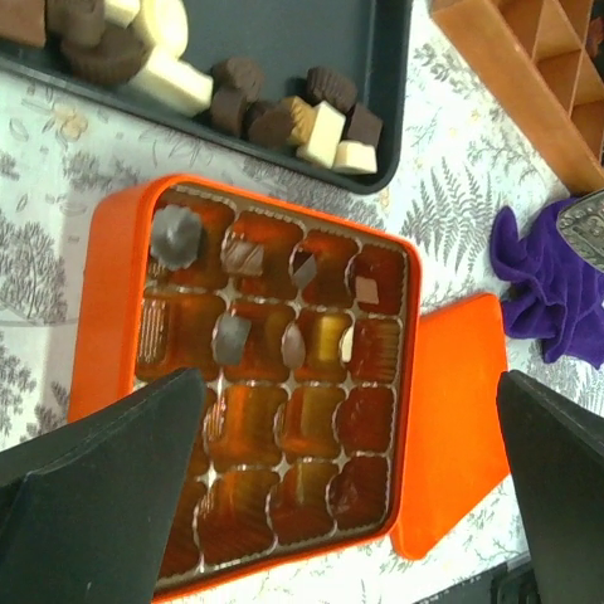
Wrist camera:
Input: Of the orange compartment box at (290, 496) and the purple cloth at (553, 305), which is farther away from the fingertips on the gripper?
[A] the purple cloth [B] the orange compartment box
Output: A
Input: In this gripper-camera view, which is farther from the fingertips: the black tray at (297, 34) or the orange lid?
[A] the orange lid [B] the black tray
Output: A
